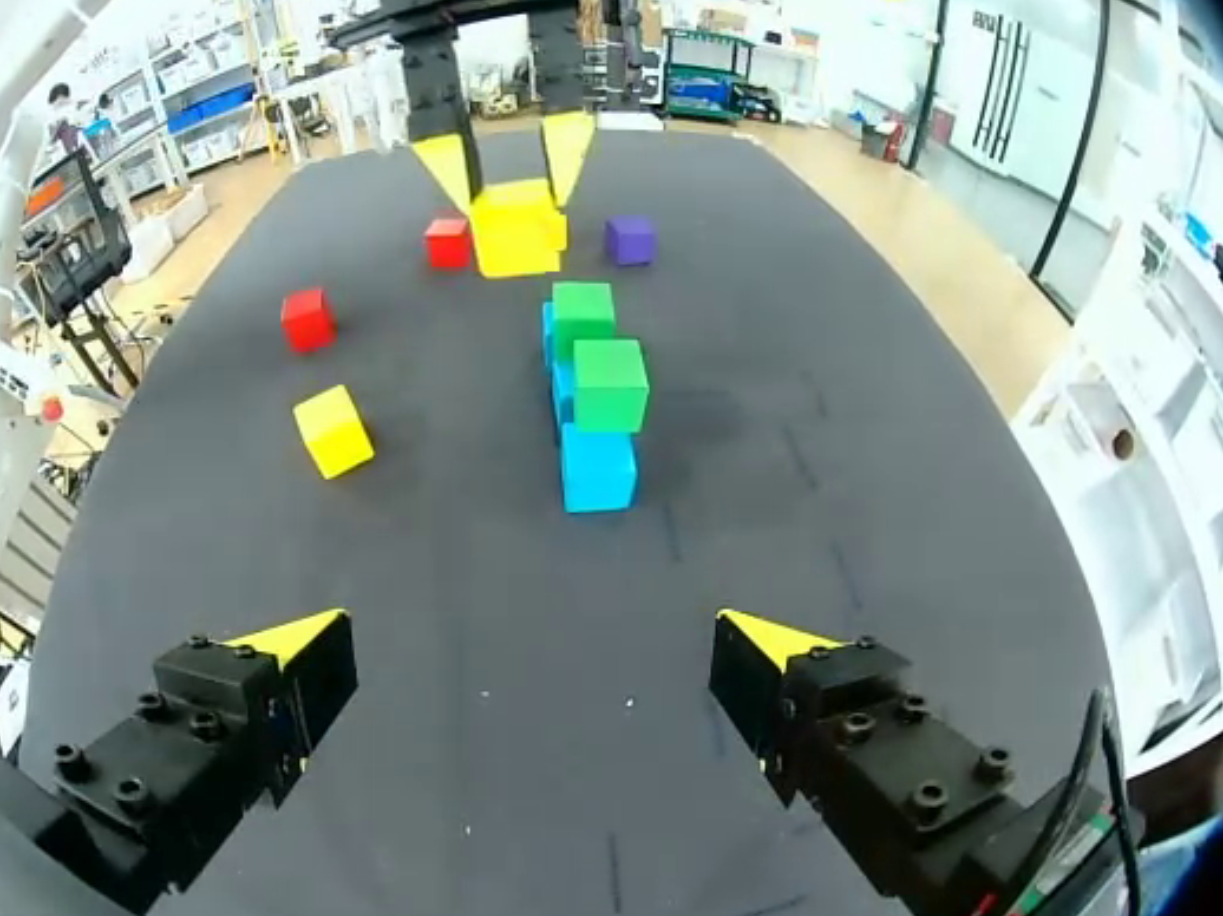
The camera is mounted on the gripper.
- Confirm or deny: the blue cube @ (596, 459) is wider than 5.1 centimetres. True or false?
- False.
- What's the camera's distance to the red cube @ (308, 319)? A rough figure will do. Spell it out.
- Thirty centimetres.
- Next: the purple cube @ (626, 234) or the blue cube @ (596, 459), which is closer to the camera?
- The blue cube.
